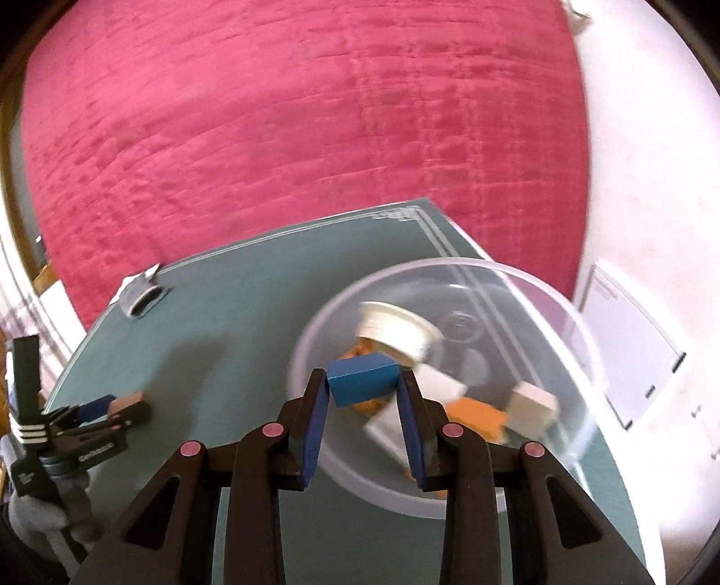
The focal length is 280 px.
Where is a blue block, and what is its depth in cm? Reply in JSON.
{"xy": [362, 379], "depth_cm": 11.5}
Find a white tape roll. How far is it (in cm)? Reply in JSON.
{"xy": [396, 330], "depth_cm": 17.9}
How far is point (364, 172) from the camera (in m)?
0.503
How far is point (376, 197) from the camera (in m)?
0.533
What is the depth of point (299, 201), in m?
0.526
